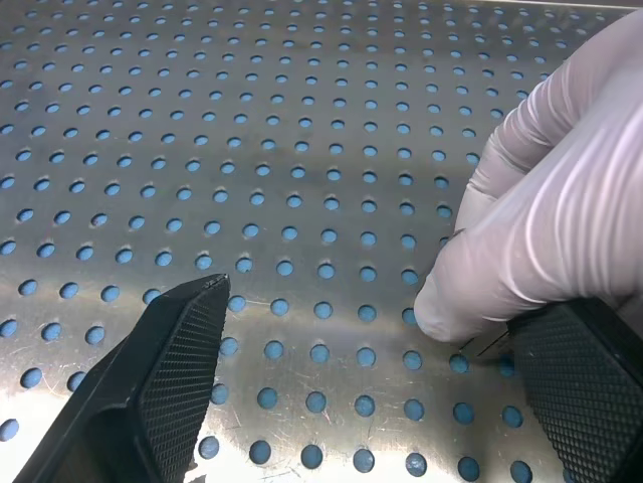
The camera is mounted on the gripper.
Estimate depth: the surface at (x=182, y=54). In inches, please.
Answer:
about 9.1 in
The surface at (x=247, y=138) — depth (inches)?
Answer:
about 7.8 in
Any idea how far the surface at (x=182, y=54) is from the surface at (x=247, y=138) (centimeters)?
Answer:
about 8.2 cm
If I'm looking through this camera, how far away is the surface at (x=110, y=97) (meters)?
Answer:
about 0.213 m
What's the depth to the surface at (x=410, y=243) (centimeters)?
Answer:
about 16.7 cm
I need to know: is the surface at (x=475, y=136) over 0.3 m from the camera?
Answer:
no
